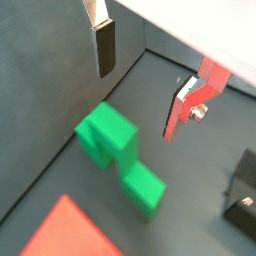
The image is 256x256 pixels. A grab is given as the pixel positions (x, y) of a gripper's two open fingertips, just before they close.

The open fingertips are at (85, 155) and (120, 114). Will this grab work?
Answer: Yes

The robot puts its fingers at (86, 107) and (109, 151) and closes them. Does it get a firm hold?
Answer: No

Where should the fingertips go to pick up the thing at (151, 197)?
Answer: [[94, 170], [128, 118]]

